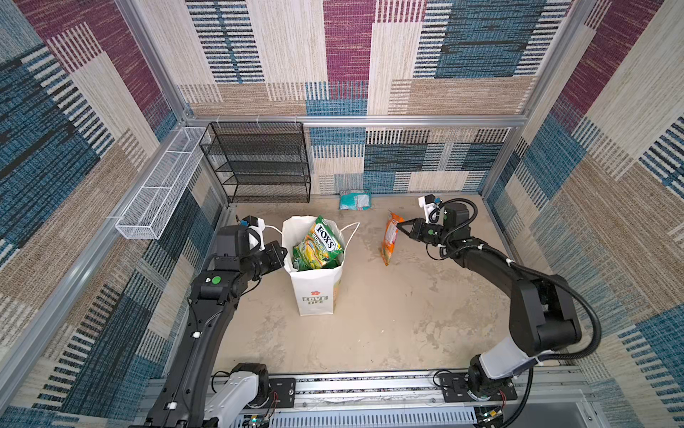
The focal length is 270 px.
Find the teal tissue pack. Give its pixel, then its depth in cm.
(347, 200), 118.7 cm
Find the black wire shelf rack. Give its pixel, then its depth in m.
(254, 162), 1.125 m
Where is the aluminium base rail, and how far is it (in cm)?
(571, 402), 75.0 cm
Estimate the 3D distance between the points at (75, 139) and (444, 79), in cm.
99.1
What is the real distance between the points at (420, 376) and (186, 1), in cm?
121.1
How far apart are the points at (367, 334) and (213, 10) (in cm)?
102.1
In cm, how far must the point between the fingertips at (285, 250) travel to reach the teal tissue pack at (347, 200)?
50.2
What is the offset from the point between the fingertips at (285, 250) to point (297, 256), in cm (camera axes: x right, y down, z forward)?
1.3, 3.2, 11.3
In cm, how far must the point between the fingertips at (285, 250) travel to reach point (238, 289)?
24.9
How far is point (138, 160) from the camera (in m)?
0.752
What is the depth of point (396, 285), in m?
0.967
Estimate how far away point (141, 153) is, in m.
0.764
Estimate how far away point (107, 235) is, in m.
0.609
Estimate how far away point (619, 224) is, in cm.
66.0
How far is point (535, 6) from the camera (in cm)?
74.6
